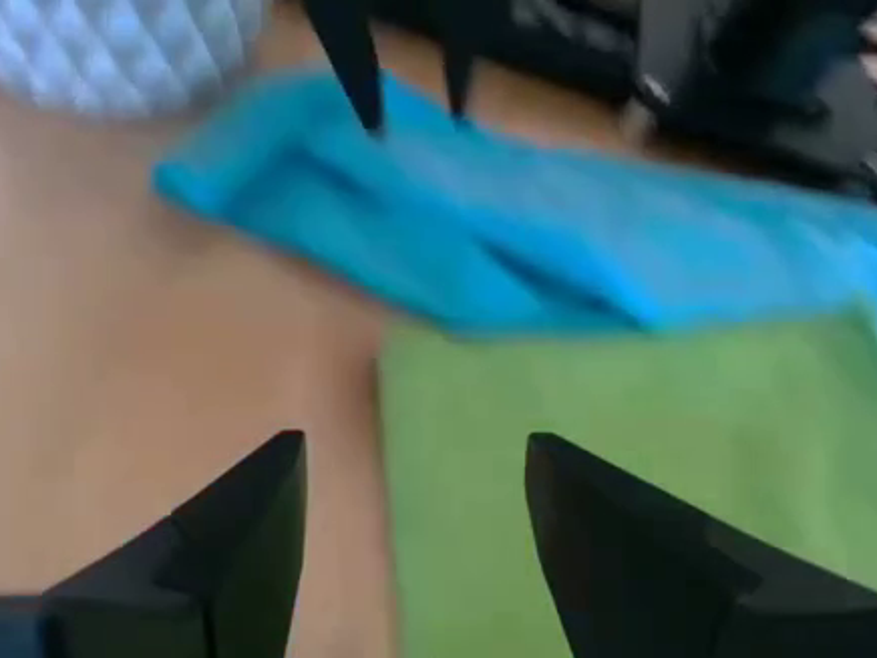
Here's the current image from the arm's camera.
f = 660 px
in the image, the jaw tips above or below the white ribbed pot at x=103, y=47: below
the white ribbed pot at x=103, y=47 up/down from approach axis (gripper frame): up by 7.9 cm
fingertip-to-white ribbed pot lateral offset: left by 10.3 cm
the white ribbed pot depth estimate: 22.9 cm
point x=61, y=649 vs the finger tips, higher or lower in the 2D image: lower
